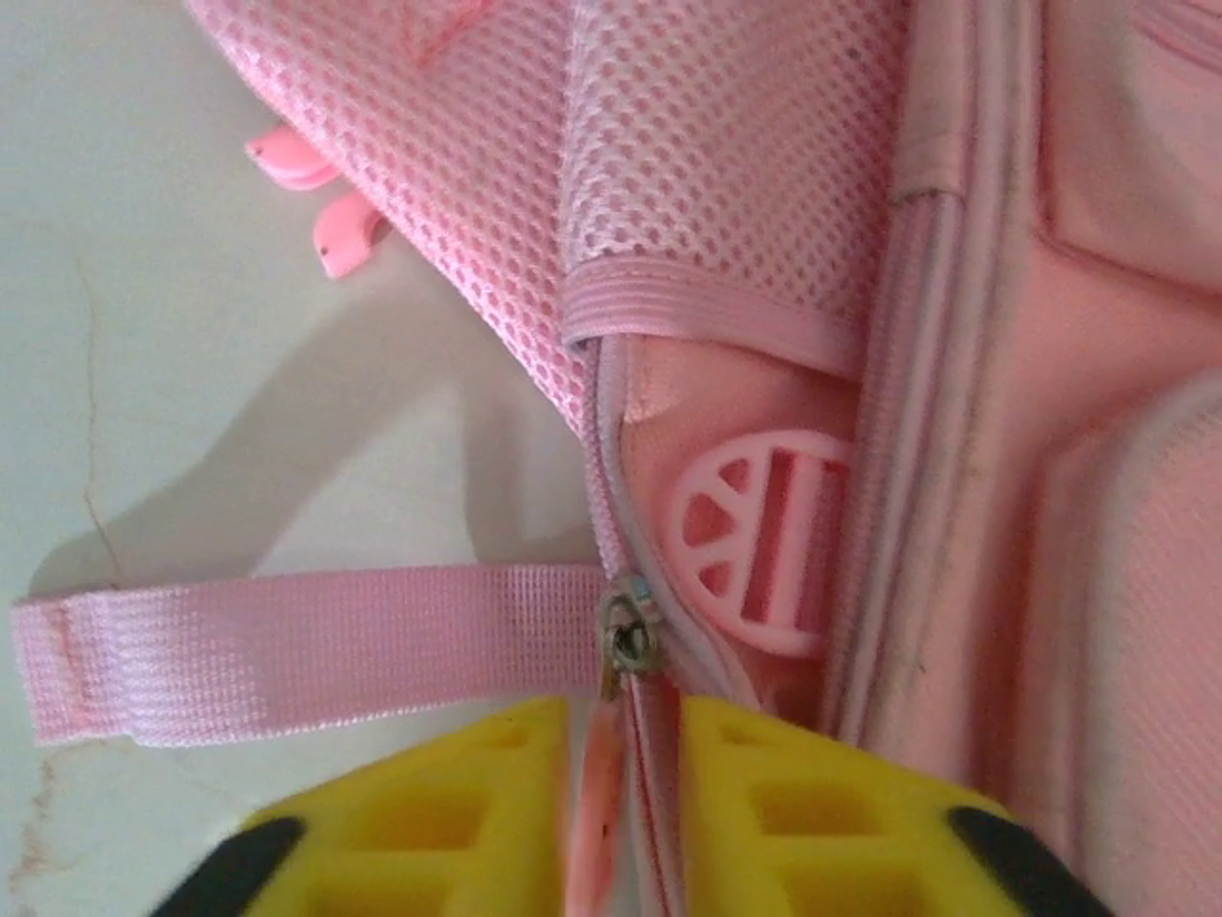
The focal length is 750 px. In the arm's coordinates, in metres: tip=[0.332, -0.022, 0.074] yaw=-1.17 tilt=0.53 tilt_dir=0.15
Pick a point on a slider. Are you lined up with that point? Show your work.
Slider: at (627, 640)
Going straight down, the gripper lands at: (611, 701)
Offset right in the image: about 0.002 m
Offset up in the image: about 0.009 m
Image right, in the arm's axes = (cos(yaw), sin(yaw)) = (cos(-1.17), sin(-1.17)) = (0.390, -0.921)
Image up, in the arm's axes = (-sin(yaw), cos(yaw)) = (0.921, 0.390)
Move = offset right * image right + offset up * image up = 0.002 * (0.390, -0.921) + 0.009 * (0.921, 0.390) = (0.009, 0.002) m
New position = tip + move = (0.332, -0.022) + (0.009, 0.002) = (0.341, -0.020) m
Length of the move = sqrt(0.009^2 + 0.002^2) = 0.009 m
Lined up (within 0.02 m)? 0.009 < 0.02, so yes
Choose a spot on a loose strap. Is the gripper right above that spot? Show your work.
Loose strap: at (306, 656)
Going straight down, the gripper lands at: (611, 701)
Offset right in the image: about -0.050 m
Offset up in the image: about 0.002 m
Image right, in the arm's axes = (cos(yaw), sin(yaw)) = (cos(-1.17), sin(-1.17)) = (0.390, -0.921)
Image up, in the arm's axes = (-sin(yaw), cos(yaw)) = (0.921, 0.390)
Move = offset right * image right + offset up * image up = -0.050 * (0.390, -0.921) + 0.002 * (0.921, 0.390) = (-0.018, 0.047) m
New position = tip + move = (0.332, -0.022) + (-0.018, 0.047) = (0.314, 0.025) m
Length of the move = sqrt((-0.018)^2 + 0.047^2) = 0.050 m
Lined up (within 0.02 m)? 0.050 >= 0.02, so no
